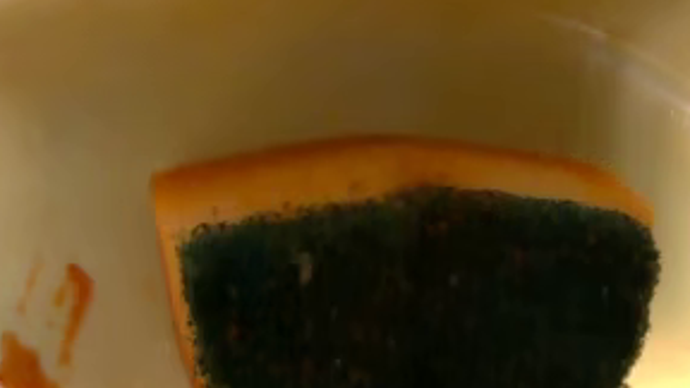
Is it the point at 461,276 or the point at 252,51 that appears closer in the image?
the point at 461,276

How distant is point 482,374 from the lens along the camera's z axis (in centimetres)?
7.6

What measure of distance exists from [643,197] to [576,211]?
1.46 inches

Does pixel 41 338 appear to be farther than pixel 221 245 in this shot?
Yes

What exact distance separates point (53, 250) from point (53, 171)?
1.0 cm

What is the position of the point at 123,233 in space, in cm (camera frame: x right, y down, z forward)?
(-2.8, 0.5, 10.0)

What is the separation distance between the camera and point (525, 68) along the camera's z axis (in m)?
0.102

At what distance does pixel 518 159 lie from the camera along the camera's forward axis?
0.104 meters

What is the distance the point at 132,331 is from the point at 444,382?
4.7 centimetres

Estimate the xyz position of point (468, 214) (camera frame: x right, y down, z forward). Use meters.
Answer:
(0.012, 0.002, 0.074)

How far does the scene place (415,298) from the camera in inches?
2.93

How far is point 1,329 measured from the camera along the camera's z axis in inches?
3.93

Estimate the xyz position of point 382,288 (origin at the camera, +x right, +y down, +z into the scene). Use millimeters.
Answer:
(4, 9, 74)

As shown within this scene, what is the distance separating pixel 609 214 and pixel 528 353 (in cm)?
1.6

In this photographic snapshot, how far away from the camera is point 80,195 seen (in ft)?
0.319

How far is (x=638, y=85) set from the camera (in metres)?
0.102

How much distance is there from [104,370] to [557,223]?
6.4 centimetres

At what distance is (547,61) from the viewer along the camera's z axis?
101 millimetres

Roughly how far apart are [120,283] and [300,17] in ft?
0.135

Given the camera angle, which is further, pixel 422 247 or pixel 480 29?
pixel 480 29

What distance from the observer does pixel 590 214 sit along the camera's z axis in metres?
0.077
